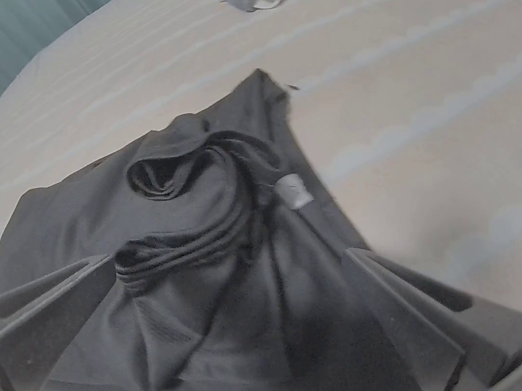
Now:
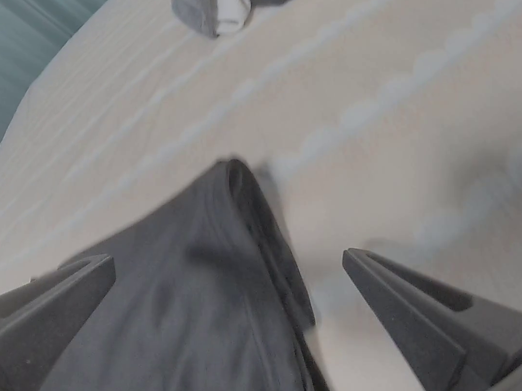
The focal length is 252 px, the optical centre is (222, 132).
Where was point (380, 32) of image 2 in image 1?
[384, 14]
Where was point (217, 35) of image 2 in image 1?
[254, 9]
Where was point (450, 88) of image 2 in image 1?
[430, 45]
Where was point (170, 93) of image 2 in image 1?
[209, 44]
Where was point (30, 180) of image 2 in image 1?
[38, 120]
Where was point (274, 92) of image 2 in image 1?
[302, 42]
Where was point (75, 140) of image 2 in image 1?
[100, 82]
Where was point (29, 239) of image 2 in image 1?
[31, 165]
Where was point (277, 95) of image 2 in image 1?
[304, 44]
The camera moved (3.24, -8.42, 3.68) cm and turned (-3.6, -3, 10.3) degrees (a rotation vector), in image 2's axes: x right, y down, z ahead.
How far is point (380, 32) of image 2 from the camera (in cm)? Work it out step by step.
In image 1: (384, 14)
Lens distortion: too large to triangulate
Depth by eye: about 15.2 cm
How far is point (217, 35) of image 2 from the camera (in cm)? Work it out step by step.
In image 1: (254, 9)
Lens distortion: too large to triangulate
Depth by eye: about 26.7 cm
